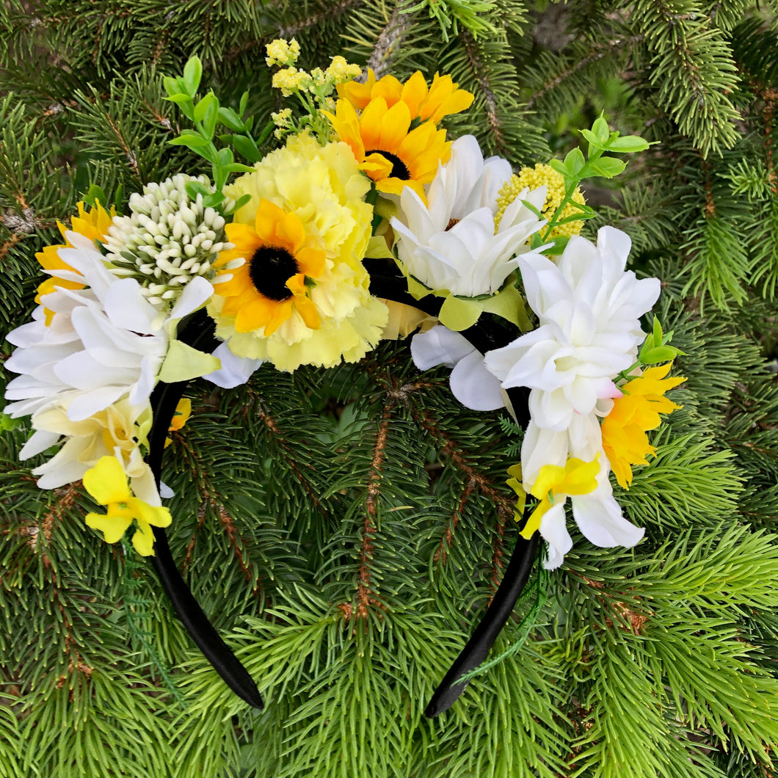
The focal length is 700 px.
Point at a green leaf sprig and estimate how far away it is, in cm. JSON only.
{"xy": [208, 130], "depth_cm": 23.7}
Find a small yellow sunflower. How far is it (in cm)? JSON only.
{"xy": [271, 271], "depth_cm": 25.0}
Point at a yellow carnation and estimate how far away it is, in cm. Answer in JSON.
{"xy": [321, 230], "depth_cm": 24.2}
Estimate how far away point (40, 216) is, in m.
0.30
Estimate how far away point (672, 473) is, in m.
0.31
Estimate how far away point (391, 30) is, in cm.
33.7
